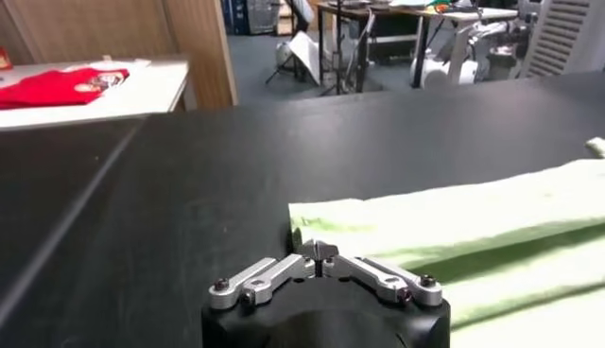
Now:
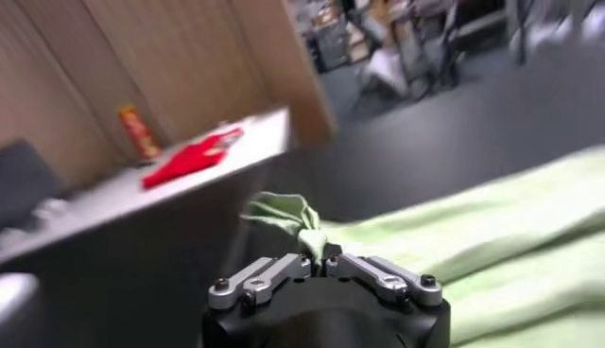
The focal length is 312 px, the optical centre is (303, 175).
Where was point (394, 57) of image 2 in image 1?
[315, 43]
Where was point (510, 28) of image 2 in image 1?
[415, 53]
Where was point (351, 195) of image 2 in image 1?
[220, 173]
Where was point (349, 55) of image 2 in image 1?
[275, 26]
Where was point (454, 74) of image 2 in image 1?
[360, 78]
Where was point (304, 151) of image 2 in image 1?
[189, 116]
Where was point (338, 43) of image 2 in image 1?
[267, 10]
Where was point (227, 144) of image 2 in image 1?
[106, 84]
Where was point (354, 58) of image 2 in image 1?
[280, 30]
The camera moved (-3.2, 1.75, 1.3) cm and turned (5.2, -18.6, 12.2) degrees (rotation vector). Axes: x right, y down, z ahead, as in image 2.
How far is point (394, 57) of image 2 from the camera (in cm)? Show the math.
Same point in image 1: (315, 43)
Lens distortion: small
With the camera's turn undone = (315, 43) rotated by (-5.2, 18.6, -12.2) degrees = (392, 59)
Shift in x = 392 − 394 = -2 px, too small to triangulate
Estimated depth ≈ 336.1 cm
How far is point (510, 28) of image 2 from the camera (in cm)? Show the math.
Same point in image 1: (415, 53)
Lens distortion: small
With the camera's turn undone = (415, 53) rotated by (-5.2, 18.6, -12.2) degrees = (509, 31)
Shift in y = 31 − 28 = 3 px, too small to triangulate
Estimated depth ≈ 327.6 cm
